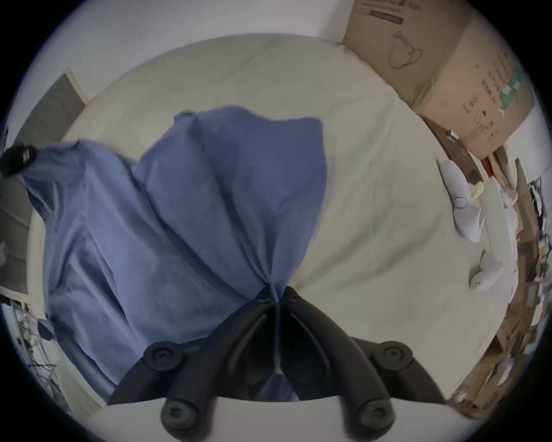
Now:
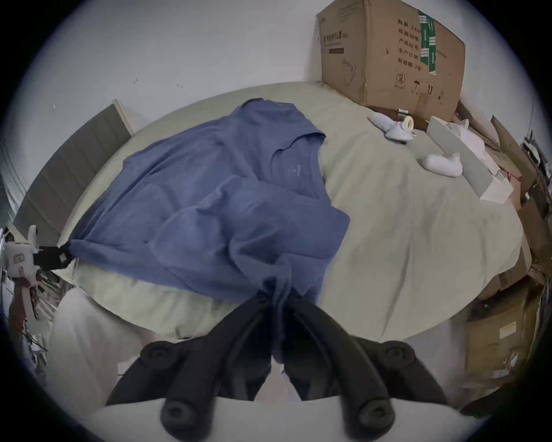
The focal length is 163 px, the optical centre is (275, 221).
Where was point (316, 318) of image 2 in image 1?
on the gripper
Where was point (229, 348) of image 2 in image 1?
on the gripper
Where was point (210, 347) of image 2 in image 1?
on the gripper
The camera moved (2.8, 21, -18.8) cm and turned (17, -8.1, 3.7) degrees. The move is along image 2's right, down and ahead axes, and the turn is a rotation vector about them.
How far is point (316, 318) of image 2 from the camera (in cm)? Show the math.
Same point in image 1: it moves with the camera, so can't triangulate
Depth by eye ≈ 7.1 cm
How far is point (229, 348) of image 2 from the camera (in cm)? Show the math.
Same point in image 1: it moves with the camera, so can't triangulate
Depth by eye ≈ 5.2 cm
